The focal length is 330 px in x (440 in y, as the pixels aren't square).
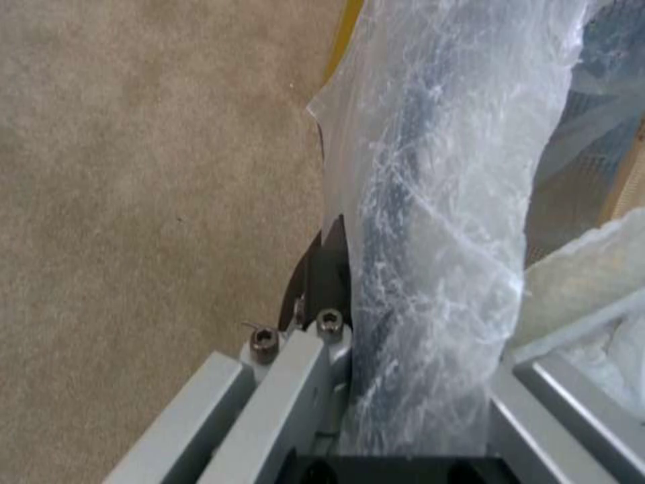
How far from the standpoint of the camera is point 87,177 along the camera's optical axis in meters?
0.43

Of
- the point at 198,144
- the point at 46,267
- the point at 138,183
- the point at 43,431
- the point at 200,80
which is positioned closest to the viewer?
the point at 43,431

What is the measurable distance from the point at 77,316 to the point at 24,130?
8.77 inches

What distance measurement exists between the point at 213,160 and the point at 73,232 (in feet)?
0.64

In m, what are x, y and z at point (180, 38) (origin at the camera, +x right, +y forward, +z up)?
(-0.258, 0.594, 0.282)

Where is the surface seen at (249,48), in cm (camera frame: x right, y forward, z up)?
(-14.3, 64.4, 29.1)

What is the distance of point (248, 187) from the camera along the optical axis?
505 millimetres

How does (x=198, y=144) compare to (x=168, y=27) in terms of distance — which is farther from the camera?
(x=168, y=27)

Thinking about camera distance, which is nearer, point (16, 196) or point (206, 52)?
point (16, 196)

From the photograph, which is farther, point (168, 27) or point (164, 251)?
point (168, 27)

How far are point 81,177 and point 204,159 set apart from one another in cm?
15.8

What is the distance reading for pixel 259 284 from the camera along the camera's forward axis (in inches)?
17.54

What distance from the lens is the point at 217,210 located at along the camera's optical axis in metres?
0.47

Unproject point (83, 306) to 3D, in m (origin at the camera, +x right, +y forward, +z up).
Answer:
(-0.269, 0.367, -0.052)

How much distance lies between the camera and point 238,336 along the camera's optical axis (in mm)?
408

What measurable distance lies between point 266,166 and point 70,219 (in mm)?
267

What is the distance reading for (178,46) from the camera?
58.4 centimetres

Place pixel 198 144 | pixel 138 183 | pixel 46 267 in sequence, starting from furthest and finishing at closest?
pixel 198 144
pixel 138 183
pixel 46 267

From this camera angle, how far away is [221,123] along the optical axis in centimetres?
54.2

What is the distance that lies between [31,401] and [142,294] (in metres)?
0.12

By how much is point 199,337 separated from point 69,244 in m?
0.18

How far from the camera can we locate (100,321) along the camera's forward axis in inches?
14.38

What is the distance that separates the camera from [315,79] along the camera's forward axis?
66.9cm
